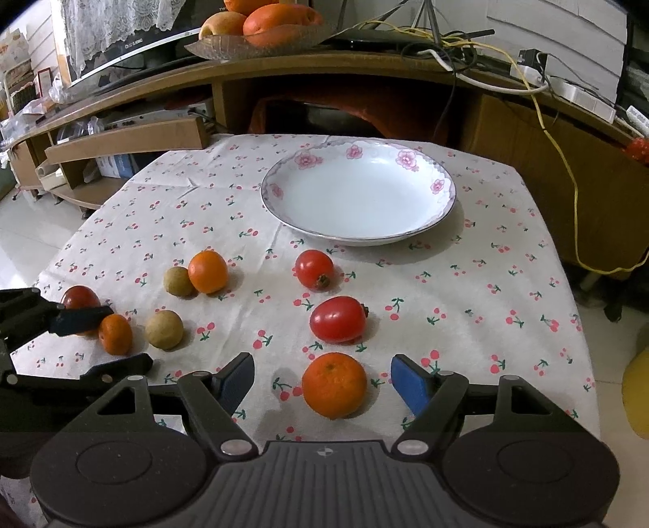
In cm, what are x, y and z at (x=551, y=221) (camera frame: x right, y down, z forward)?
(37.6, -10.7, 39.2)

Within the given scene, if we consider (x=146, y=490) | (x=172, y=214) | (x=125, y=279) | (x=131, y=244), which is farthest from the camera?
(x=172, y=214)

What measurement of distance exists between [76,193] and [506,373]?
3.604 ft

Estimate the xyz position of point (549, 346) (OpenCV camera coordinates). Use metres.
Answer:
(0.162, 0.044, 0.172)

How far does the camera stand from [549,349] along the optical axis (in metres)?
0.17

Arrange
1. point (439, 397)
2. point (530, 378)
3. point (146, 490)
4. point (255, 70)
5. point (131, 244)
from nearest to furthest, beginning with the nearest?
point (146, 490) < point (439, 397) < point (530, 378) < point (131, 244) < point (255, 70)

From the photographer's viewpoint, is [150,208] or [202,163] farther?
[202,163]

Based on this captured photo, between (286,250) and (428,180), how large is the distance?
0.16m

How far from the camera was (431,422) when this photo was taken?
0.213ft

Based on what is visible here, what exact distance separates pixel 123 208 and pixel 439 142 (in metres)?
0.52

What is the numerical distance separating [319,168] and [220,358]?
0.23 meters

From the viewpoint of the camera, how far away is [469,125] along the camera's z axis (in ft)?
1.28

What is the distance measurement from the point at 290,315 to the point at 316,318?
32mm

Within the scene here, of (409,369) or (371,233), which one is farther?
(371,233)

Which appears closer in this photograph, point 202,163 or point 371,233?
point 371,233

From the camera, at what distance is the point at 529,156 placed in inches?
13.33

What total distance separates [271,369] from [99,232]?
297mm

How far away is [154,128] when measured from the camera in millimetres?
409

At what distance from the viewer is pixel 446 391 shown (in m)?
0.08

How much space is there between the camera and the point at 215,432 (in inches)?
2.37

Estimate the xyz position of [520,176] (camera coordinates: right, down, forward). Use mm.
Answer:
(267, -152, 334)

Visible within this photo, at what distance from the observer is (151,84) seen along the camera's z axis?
13.65 inches

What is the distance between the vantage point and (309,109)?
46.8cm
